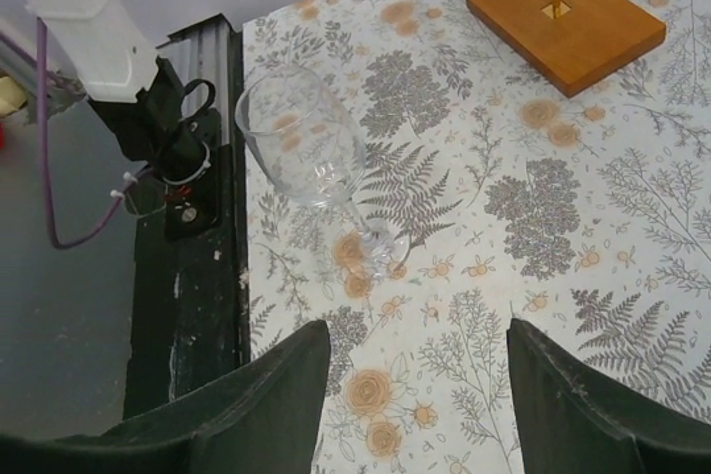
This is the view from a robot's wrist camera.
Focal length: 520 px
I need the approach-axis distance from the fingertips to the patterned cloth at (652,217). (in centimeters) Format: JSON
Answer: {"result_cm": 23.9}
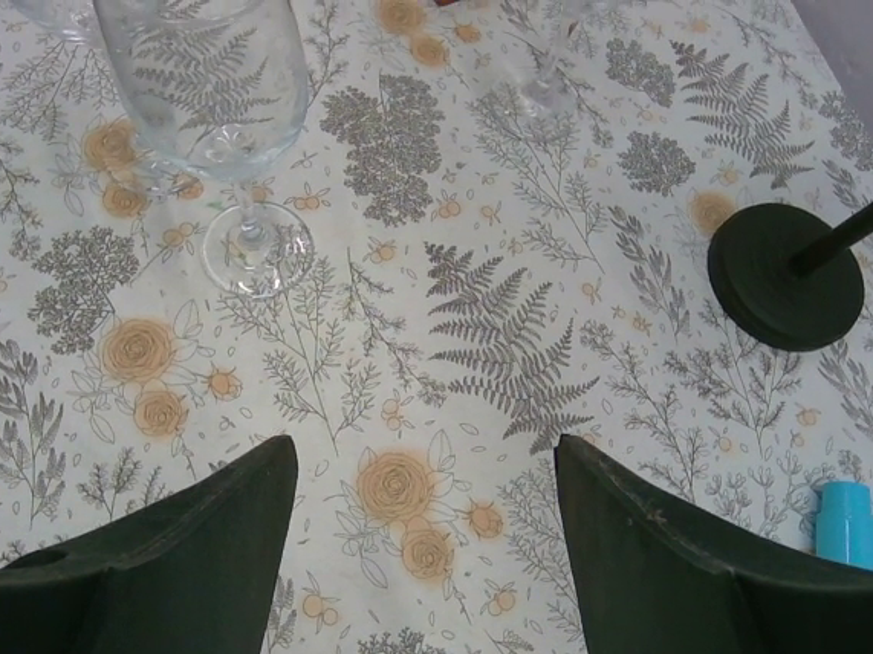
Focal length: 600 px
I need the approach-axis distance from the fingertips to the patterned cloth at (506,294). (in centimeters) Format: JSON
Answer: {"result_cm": 21.7}
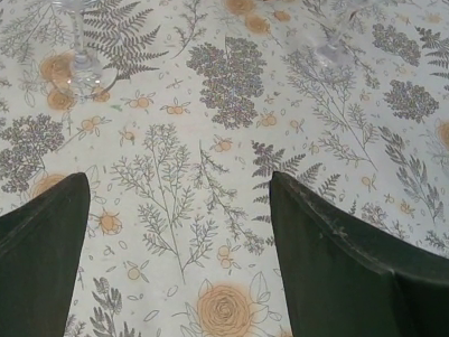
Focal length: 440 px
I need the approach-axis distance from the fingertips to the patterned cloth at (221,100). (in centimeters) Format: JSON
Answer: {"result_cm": 23.8}
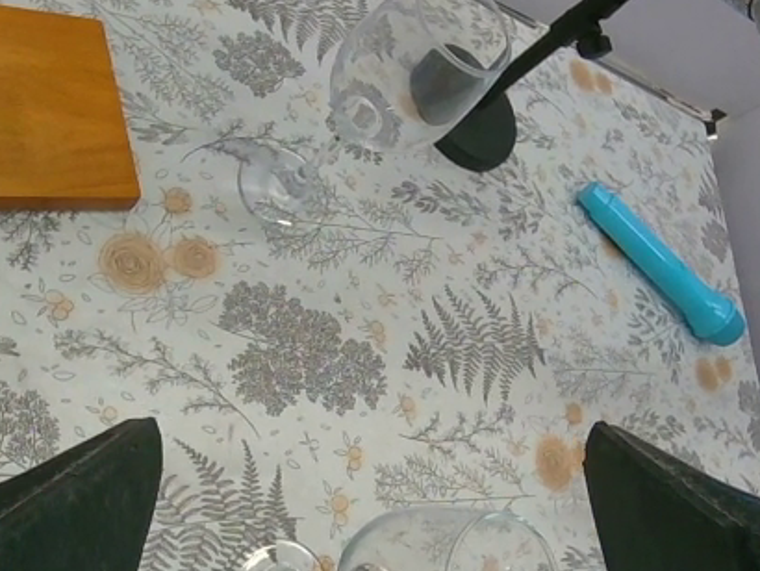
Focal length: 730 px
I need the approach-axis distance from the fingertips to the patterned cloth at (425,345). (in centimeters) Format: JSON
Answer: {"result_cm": 27.8}
